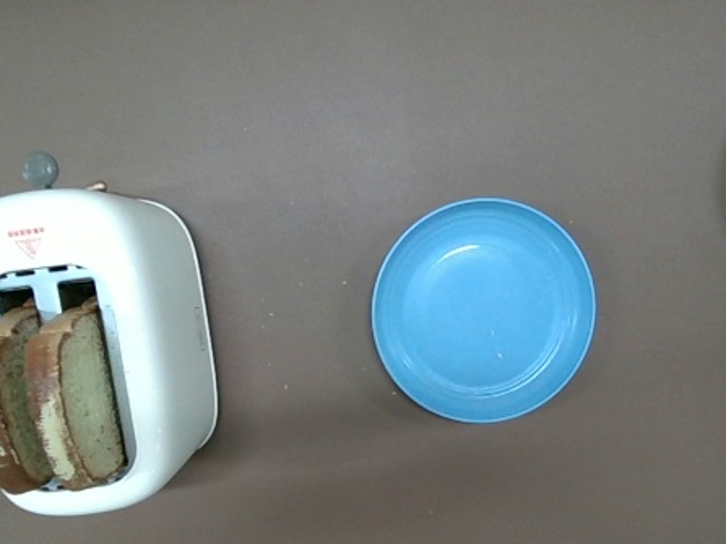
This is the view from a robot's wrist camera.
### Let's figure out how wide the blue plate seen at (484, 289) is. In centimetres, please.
19.7 centimeters

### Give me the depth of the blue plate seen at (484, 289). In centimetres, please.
56.6 centimeters

